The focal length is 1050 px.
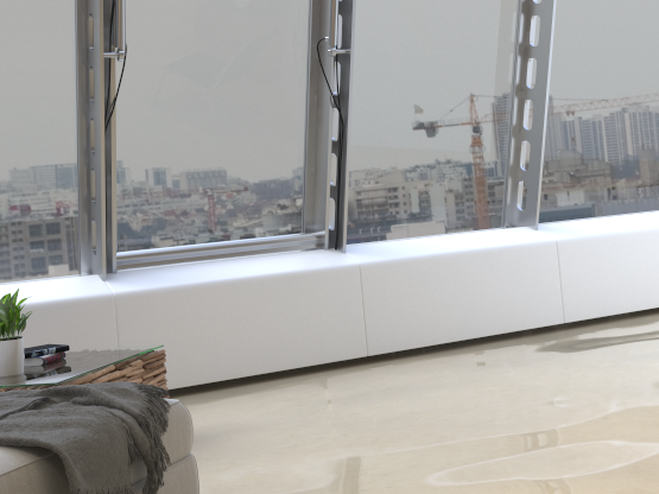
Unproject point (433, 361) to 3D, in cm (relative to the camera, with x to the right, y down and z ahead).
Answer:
(64, 70, 651)

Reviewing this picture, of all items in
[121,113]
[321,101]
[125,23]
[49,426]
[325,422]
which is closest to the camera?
[49,426]

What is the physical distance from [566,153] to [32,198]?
3.87 m

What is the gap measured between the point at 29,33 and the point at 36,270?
1.38 metres

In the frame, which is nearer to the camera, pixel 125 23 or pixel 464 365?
pixel 125 23

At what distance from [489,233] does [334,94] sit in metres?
1.55

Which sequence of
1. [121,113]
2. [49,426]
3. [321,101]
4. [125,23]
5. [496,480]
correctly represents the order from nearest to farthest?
1. [49,426]
2. [496,480]
3. [125,23]
4. [121,113]
5. [321,101]

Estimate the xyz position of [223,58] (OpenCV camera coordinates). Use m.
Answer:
(-0.65, -1.15, 6.39)

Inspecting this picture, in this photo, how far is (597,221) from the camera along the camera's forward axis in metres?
7.72

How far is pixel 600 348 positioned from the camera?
639cm

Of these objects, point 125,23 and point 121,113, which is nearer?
point 125,23

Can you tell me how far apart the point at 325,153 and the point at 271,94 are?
0.51m

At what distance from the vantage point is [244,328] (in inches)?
247

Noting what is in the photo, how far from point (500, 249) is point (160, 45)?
8.56 feet

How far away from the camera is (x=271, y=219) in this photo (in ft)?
22.4

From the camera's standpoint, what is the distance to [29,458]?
9.38 feet

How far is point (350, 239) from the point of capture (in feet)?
23.4

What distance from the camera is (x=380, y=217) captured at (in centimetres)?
720

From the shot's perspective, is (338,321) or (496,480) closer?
(496,480)

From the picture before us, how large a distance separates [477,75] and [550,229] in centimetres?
122

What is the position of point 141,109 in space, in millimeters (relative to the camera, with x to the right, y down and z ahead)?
(-1114, -816, 6255)

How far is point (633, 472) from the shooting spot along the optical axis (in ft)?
12.0

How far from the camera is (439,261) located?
6849mm
